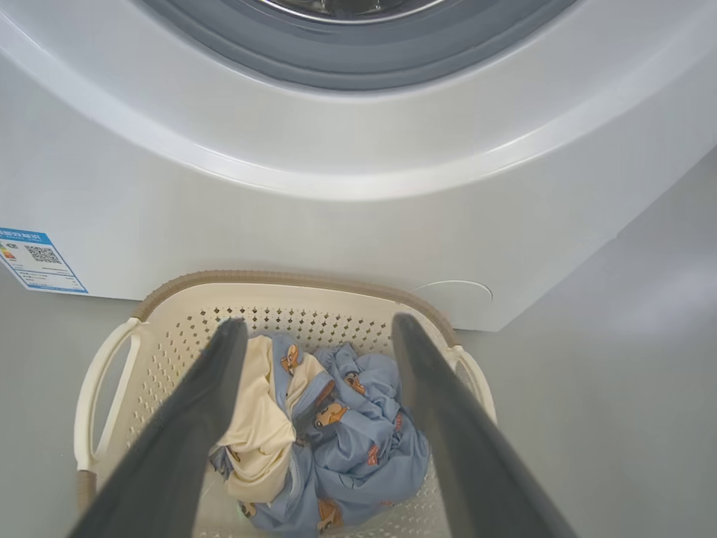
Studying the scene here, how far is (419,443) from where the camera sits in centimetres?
33.8

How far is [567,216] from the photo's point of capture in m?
0.311

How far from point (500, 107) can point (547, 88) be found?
29 millimetres

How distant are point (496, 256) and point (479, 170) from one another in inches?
4.36

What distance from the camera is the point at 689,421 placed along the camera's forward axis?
20.30 inches

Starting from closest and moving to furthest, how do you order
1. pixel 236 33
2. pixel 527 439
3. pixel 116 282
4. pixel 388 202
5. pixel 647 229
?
pixel 236 33, pixel 388 202, pixel 116 282, pixel 527 439, pixel 647 229

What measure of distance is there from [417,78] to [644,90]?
13.8cm

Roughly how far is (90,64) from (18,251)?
0.221 metres

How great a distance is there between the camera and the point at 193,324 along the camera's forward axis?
336mm

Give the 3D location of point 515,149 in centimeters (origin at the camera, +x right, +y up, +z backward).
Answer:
(11.0, 8.4, -26.3)

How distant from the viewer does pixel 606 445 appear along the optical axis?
463mm

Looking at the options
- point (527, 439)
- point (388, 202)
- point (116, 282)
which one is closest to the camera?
point (388, 202)

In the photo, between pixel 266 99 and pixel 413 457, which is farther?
pixel 413 457

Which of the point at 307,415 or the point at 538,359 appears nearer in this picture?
the point at 307,415

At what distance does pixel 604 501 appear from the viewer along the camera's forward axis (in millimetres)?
423

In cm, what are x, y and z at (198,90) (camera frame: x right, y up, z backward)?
(-10.0, 11.2, -21.8)

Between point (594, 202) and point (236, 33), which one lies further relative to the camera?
point (594, 202)

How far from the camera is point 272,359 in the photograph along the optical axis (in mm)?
313

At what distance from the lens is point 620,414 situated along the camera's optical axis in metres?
0.494

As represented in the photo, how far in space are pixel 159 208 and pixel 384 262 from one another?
0.664 ft

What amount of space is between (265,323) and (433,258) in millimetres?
179

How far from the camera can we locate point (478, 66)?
22.1 centimetres

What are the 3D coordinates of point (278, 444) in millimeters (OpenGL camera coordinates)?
(-60, -135, -278)
